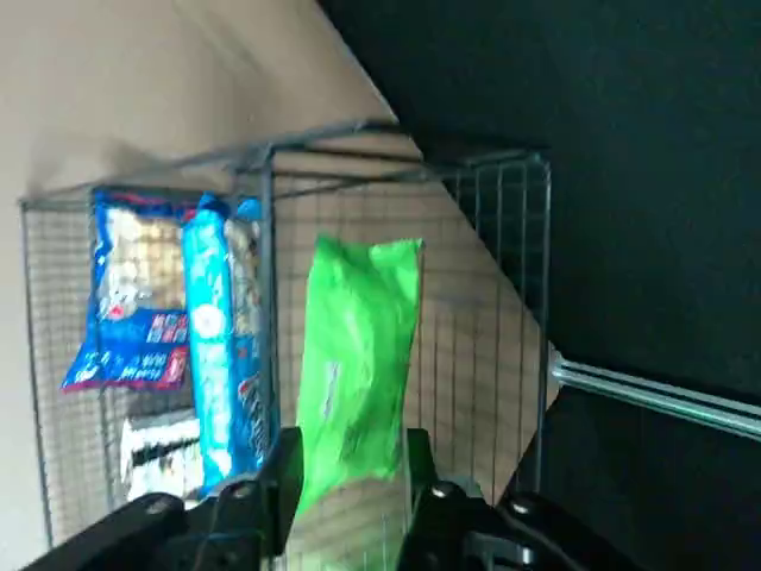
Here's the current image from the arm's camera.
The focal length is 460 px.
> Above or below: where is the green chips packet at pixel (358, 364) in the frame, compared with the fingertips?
Above
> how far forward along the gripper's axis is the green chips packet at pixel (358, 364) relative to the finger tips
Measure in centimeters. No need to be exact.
Approximately 4 cm
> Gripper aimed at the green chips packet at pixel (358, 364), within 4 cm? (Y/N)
Y
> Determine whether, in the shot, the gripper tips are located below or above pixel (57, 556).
Above
